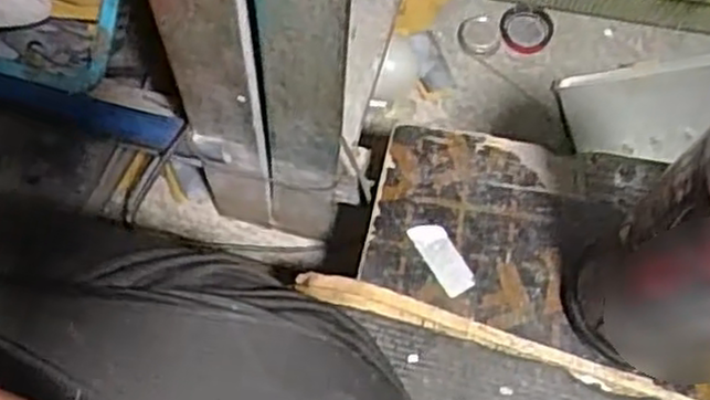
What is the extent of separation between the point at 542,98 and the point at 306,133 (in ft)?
1.08

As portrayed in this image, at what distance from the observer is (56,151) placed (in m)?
0.68

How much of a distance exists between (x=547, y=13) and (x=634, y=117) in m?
0.12

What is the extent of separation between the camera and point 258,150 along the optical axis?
1.745ft

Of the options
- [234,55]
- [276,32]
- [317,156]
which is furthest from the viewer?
[317,156]

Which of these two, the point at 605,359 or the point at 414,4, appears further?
the point at 414,4

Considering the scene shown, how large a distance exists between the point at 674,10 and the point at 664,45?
0.04 metres

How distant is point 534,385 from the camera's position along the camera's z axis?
45.9 centimetres

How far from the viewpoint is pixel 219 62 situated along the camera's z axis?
17.20 inches

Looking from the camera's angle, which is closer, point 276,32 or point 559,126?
point 276,32

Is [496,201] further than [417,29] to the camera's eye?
No

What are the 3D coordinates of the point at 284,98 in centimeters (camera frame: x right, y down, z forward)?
(-3.9, -5.5, 44.8)

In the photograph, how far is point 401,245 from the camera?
1.642 ft

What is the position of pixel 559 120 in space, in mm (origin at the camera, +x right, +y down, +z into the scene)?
(188, -72, 752)

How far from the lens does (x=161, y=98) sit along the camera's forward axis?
0.59 metres

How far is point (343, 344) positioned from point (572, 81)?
44.6 cm

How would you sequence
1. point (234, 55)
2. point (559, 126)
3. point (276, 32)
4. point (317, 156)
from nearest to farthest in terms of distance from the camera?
point (276, 32)
point (234, 55)
point (317, 156)
point (559, 126)

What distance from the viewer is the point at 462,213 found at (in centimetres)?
51.1

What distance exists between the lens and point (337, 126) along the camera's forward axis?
0.47 m

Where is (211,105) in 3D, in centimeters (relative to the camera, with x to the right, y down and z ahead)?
(-8.5, -5.6, 48.7)

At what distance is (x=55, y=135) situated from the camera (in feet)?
2.18

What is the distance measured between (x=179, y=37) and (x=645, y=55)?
489mm

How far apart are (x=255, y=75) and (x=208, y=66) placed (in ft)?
0.09
